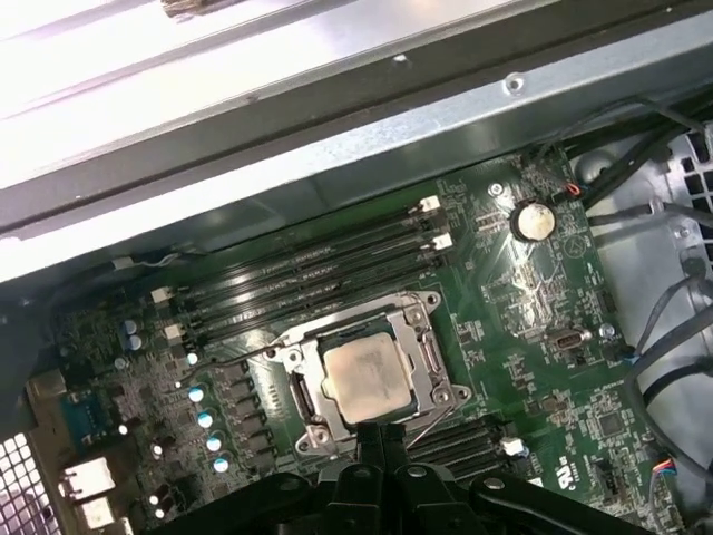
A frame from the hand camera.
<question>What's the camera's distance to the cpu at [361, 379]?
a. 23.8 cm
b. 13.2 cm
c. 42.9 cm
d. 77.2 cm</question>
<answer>a.</answer>
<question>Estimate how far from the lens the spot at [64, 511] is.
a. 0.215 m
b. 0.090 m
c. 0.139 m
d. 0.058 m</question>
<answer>a.</answer>
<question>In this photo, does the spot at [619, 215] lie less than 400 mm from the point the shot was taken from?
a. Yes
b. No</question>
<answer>a.</answer>
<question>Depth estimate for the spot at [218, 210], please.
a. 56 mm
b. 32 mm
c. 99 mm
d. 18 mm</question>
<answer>c.</answer>
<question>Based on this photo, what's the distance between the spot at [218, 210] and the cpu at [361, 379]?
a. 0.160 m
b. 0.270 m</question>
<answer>a.</answer>
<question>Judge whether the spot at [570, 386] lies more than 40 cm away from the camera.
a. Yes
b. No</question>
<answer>b.</answer>
